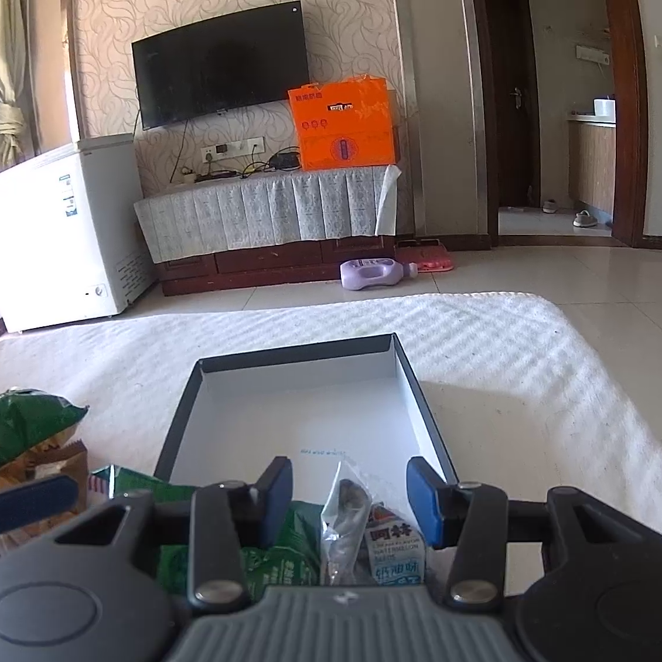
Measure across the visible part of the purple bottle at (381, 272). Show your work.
Physical size: about 34.8 cm
Endpoints: (340, 276), (417, 270)
Size in the image = sqrt((417 - 340)^2 + (276 - 270)^2) = 77 px
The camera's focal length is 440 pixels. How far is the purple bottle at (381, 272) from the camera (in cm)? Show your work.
Distance from the camera = focal length * physical size / size in the image = 440 * 34.8 / 77 = 198.9 cm
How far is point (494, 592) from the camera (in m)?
0.056
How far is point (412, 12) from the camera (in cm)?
164.2
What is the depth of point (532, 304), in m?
0.482
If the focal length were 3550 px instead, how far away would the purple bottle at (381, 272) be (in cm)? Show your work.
Distance from the camera = focal length * physical size / size in the image = 3550 * 34.8 / 77 = 1604.4 cm
